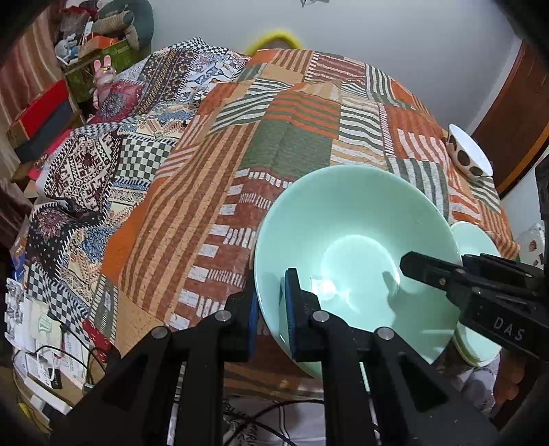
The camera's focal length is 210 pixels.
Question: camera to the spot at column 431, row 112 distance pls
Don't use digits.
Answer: one hundred thirty-eight centimetres

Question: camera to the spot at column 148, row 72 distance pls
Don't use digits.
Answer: fifty-one centimetres

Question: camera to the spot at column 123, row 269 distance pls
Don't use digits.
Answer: twenty-one centimetres

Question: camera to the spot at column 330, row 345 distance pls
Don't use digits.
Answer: six centimetres

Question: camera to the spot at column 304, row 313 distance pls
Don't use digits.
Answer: eight centimetres

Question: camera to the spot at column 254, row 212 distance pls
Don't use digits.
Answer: twenty centimetres

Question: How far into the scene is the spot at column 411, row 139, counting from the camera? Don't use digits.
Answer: thirty-one centimetres

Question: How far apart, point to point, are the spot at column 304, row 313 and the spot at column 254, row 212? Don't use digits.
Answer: thirteen centimetres

